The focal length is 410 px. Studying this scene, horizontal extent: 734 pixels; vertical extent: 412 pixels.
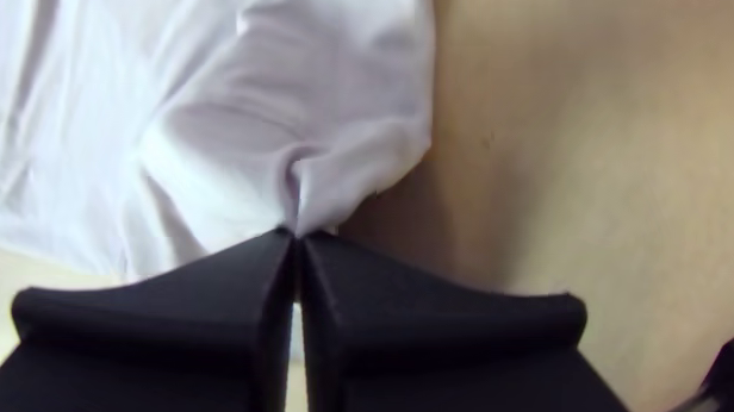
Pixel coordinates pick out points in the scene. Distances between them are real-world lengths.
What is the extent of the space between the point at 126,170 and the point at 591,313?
240 millimetres

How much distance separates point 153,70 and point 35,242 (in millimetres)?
194

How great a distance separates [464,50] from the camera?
14.6 cm

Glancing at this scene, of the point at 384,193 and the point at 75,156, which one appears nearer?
the point at 384,193

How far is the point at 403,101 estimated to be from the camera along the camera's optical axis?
0.480 feet

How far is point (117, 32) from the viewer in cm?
17.4

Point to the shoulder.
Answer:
(312, 189)

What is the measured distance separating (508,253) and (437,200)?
1.47 inches

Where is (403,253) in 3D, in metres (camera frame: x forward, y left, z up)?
(0.173, -0.016, -0.020)

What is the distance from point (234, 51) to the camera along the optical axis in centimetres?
14.9

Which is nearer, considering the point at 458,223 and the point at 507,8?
the point at 507,8

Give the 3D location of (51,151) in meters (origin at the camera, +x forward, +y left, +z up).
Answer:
(0.214, 0.209, 0.028)

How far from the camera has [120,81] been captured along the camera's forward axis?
0.600 ft

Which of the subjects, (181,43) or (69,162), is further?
(69,162)

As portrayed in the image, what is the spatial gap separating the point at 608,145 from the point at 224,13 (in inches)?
6.69

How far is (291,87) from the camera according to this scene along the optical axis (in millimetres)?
147

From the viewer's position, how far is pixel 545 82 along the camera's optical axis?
14.1 cm

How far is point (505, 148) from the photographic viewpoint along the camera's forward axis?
5.97 inches
